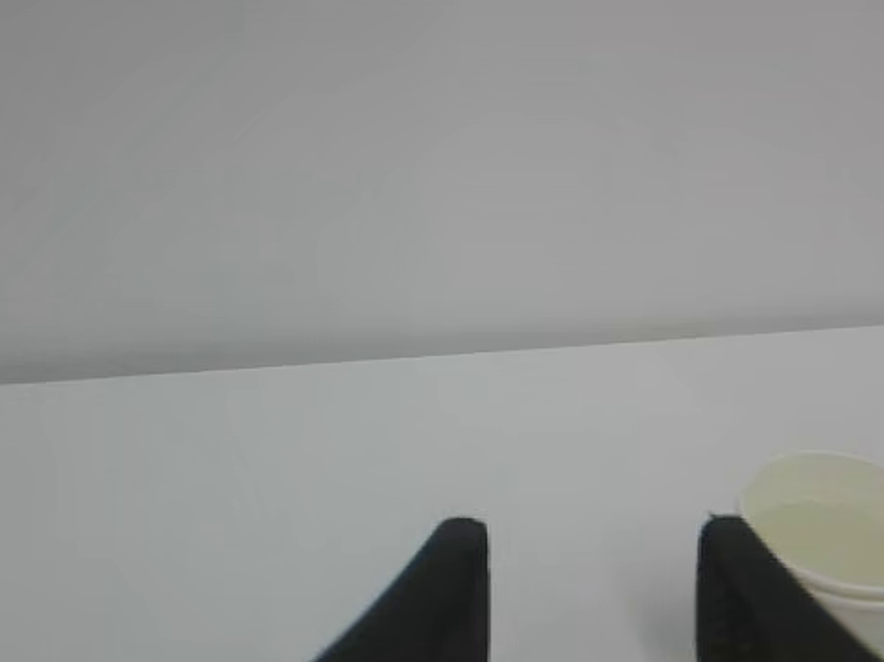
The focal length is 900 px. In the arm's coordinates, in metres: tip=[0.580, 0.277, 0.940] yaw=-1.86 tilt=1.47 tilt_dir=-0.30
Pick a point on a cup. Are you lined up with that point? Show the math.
Cup: pixel (853, 544)
Going straight down, the gripper lands: below the image
Offset right in the image ≈ 0.107 m
Offset up in the image ≈ 0.157 m
Image right, in the arm's axes = (cos(yaw), sin(yaw)) = (cos(-1.86), sin(-1.86)) = (-0.285, -0.958)
Image up, in the arm's axes = (-sin(yaw), cos(yaw)) = (0.958, -0.285)
Move = offset right * image right + offset up * image up = 0.107 * (-0.285, -0.958) + 0.157 * (0.958, -0.285) = (0.120, -0.147) m
Target = tip + move = (0.580, 0.277) + (0.120, -0.147) = (0.700, 0.130) m
Length of the move = sqrt(0.120^2 + (-0.147)^2) = 0.190 m
Lined up (within 0.02 m)? 0.190 >= 0.02, so no
